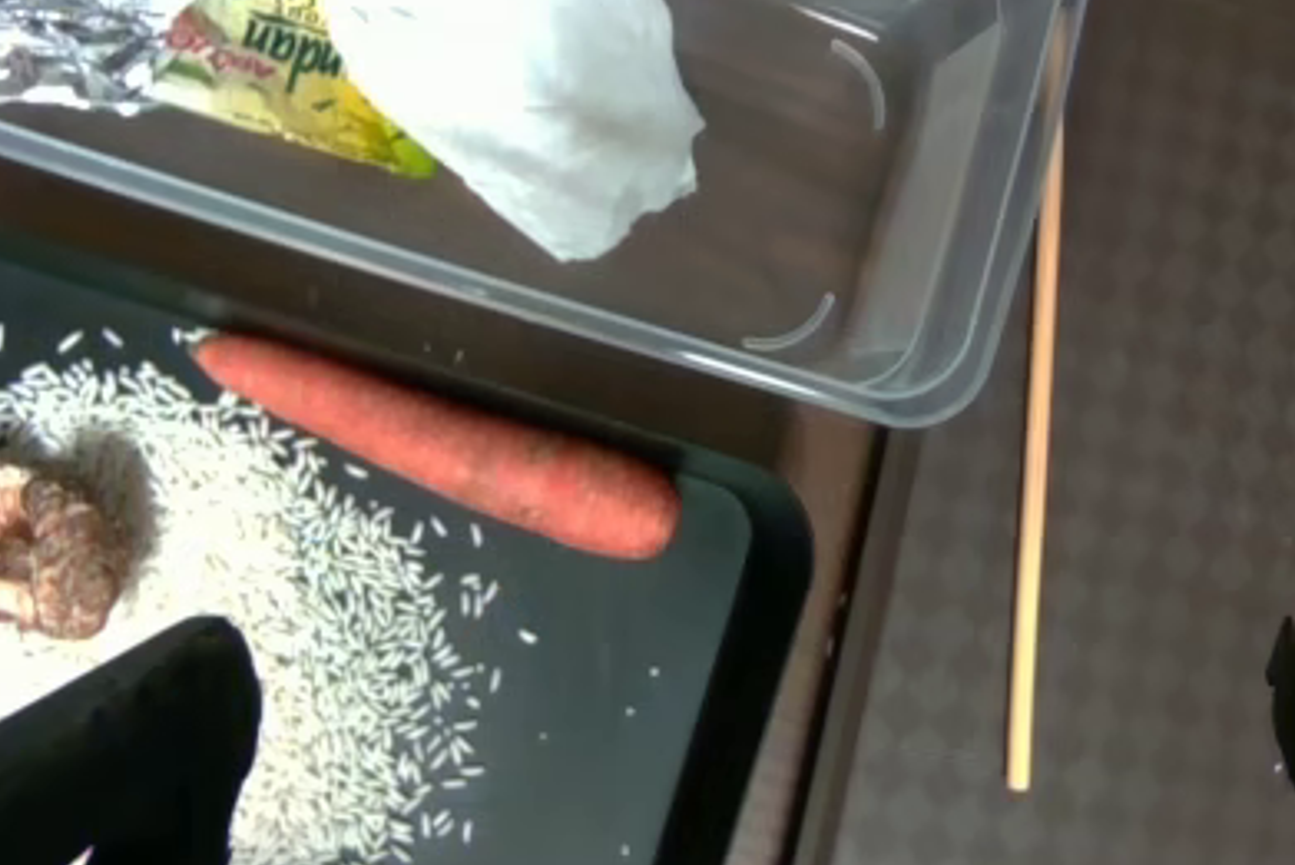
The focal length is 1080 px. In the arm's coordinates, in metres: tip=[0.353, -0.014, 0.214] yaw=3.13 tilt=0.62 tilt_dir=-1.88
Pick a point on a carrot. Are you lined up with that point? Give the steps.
Carrot: at (538, 478)
Where the gripper would land if lowered straight down: (618, 508)
Gap right in the image: about -0.021 m
Gap up in the image: about 0.008 m
Image right, in the arm's axes = (cos(yaw), sin(yaw)) = (cos(3.13), sin(3.13)) = (-1.000, 0.012)
Image up, in the arm's axes = (-sin(yaw), cos(yaw)) = (-0.012, -1.000)
Move = gap right * image right + gap up * image up = -0.021 * (-1.000, 0.012) + 0.008 * (-0.012, -1.000) = (0.021, -0.008) m
New position = tip + move = (0.353, -0.014) + (0.021, -0.008) = (0.374, -0.022) m
Length of the move = sqrt(0.021^2 + (-0.008)^2) = 0.022 m
Lined up (within 0.02 m)? 0.022 >= 0.02, so no
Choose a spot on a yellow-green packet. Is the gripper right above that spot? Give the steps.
Yellow-green packet: at (250, 71)
Where the gripper would land if lowered straight down: (618, 508)
Gap right in the image: about -0.100 m
Gap up in the image: about 0.115 m
Image right, in the arm's axes = (cos(yaw), sin(yaw)) = (cos(3.13), sin(3.13)) = (-1.000, 0.012)
Image up, in the arm's axes = (-sin(yaw), cos(yaw)) = (-0.012, -1.000)
Move = gap right * image right + gap up * image up = -0.100 * (-1.000, 0.012) + 0.115 * (-0.012, -1.000) = (0.099, -0.116) m
New position = tip + move = (0.353, -0.014) + (0.099, -0.116) = (0.452, -0.130) m
Length of the move = sqrt(0.099^2 + (-0.116)^2) = 0.153 m
Lined up (within 0.02 m)? 0.153 >= 0.02, so no
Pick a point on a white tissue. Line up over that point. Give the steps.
White tissue: at (501, 24)
Where the gripper would land if lowered straight down: (618, 508)
Gap right in the image: about -0.034 m
Gap up in the image: about 0.129 m
Image right, in the arm's axes = (cos(yaw), sin(yaw)) = (cos(3.13), sin(3.13)) = (-1.000, 0.012)
Image up, in the arm's axes = (-sin(yaw), cos(yaw)) = (-0.012, -1.000)
Move = gap right * image right + gap up * image up = -0.034 * (-1.000, 0.012) + 0.129 * (-0.012, -1.000) = (0.032, -0.129) m
New position = tip + move = (0.353, -0.014) + (0.032, -0.129) = (0.385, -0.143) m
Length of the move = sqrt(0.032^2 + (-0.129)^2) = 0.133 m
Lined up before the move (within 0.02 m)? 0.133 >= 0.02, so no
